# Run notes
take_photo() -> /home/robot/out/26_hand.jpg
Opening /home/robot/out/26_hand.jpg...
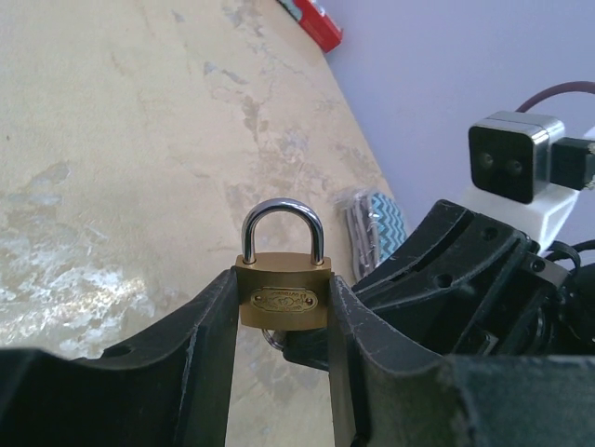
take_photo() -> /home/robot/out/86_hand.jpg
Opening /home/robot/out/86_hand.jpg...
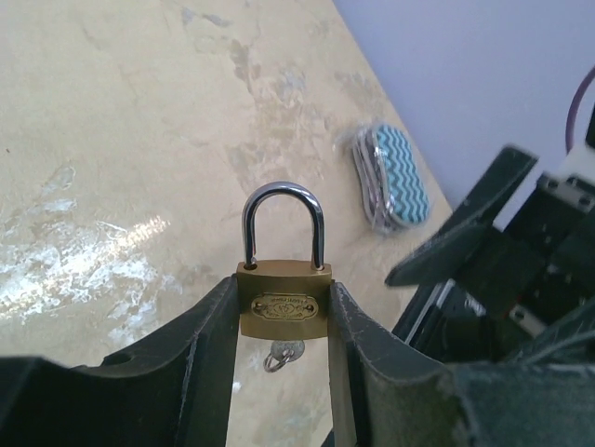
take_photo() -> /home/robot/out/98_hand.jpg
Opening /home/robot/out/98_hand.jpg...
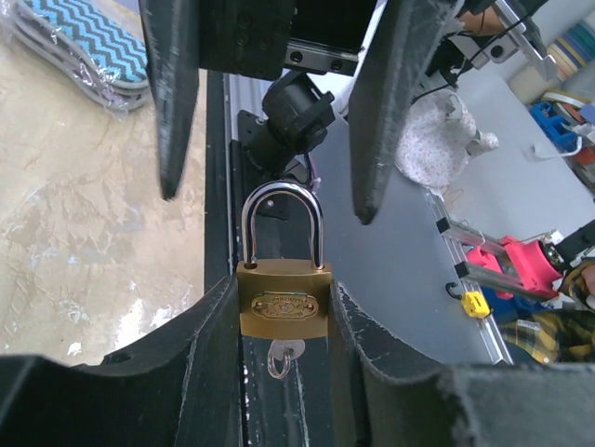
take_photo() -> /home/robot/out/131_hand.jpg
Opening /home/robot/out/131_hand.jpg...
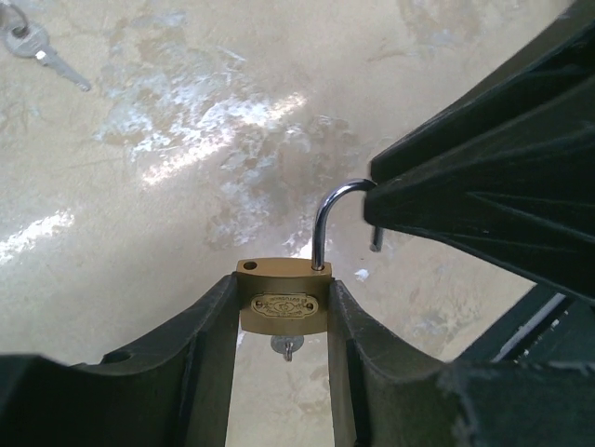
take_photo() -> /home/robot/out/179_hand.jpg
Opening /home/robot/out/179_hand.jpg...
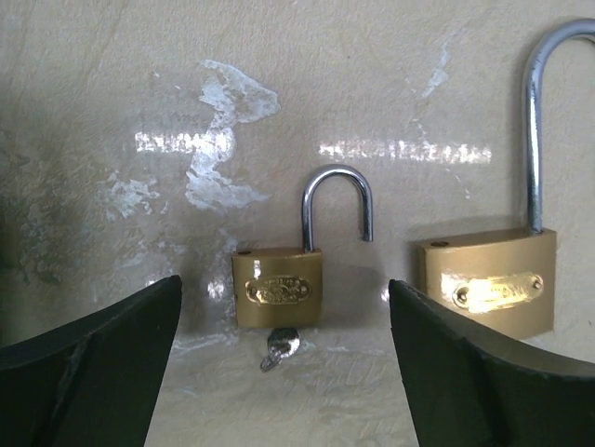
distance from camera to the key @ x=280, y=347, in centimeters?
16.3
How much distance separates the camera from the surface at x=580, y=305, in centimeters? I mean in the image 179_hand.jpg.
16.8
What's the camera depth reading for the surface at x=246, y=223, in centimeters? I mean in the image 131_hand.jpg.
23.1
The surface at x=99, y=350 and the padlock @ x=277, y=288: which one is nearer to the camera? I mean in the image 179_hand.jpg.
surface at x=99, y=350
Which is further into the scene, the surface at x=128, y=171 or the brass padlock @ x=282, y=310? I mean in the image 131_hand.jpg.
surface at x=128, y=171
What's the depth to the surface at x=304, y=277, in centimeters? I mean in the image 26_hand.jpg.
13.7
